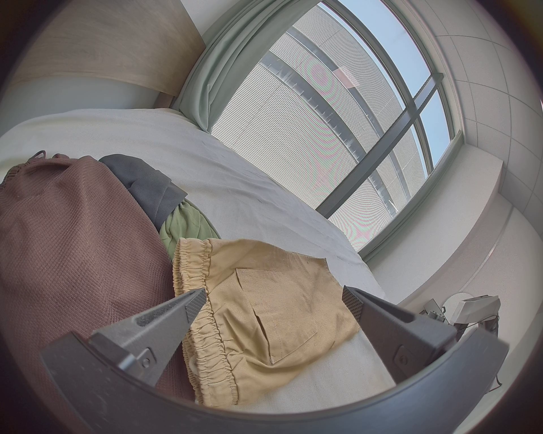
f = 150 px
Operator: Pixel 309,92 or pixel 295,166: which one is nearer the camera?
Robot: pixel 309,92
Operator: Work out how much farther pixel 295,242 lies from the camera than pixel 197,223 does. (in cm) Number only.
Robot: 28.8
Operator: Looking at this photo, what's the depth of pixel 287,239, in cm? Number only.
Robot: 45.3
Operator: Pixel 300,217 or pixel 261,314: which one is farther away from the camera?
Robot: pixel 300,217
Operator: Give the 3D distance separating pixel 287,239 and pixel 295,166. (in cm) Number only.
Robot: 94.7
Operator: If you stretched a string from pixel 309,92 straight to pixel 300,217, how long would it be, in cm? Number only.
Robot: 96.5
